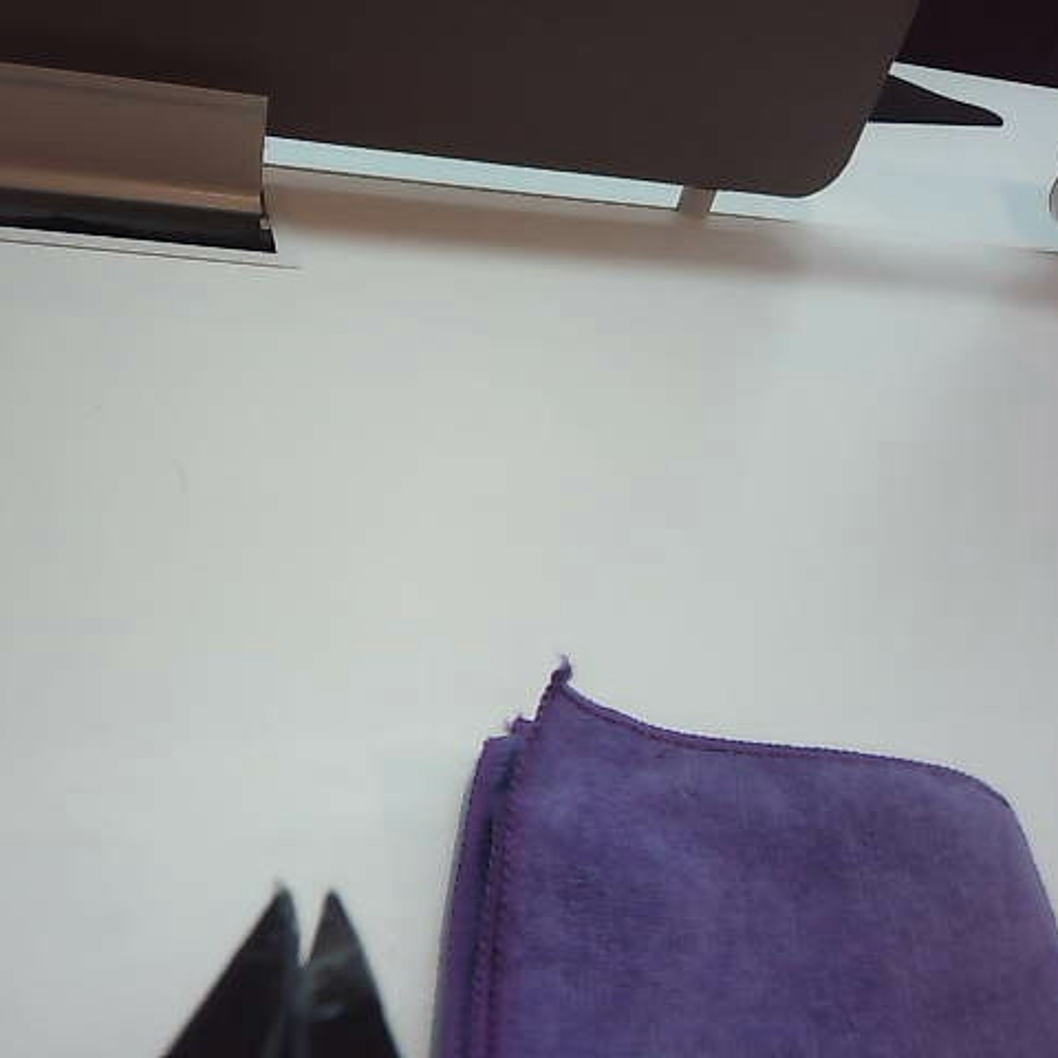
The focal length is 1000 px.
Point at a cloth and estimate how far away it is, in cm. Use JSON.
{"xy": [737, 904], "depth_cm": 24.6}
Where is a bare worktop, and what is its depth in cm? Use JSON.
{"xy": [230, 508], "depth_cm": 35.9}
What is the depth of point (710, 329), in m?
0.562
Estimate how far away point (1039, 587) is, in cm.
41.0
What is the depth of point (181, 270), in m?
0.507
